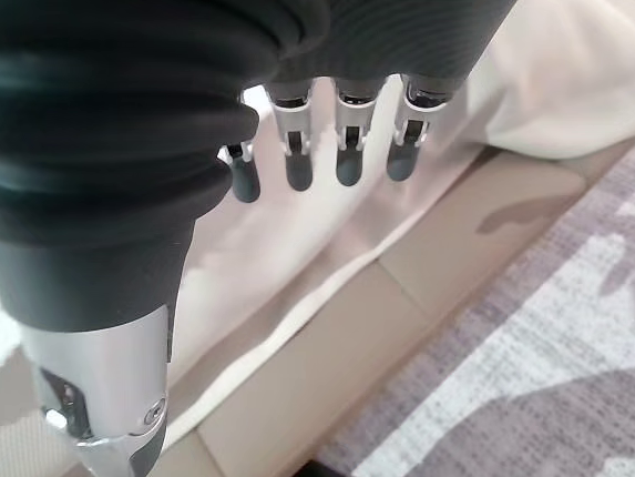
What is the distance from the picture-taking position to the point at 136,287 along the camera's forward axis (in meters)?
0.061

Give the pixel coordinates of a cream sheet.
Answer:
[552,64]

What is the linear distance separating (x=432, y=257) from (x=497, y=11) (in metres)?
0.309

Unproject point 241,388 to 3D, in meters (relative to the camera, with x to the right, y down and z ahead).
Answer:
(-0.074, 0.144, 0.332)

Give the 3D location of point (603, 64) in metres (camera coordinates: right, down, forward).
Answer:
(0.303, -0.184, 0.378)

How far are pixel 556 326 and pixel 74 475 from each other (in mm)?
630

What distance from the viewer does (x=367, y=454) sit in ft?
1.530

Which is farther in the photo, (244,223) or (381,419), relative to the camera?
(381,419)

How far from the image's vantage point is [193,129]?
58mm

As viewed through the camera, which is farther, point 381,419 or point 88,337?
point 381,419

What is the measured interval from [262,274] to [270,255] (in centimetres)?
1.8

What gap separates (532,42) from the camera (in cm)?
33.1

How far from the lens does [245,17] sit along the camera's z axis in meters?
0.057

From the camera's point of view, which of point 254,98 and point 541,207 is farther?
point 541,207

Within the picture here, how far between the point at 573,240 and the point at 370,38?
2.217ft

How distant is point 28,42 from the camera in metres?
0.039

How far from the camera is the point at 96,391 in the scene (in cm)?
6.4

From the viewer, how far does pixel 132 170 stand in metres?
0.053
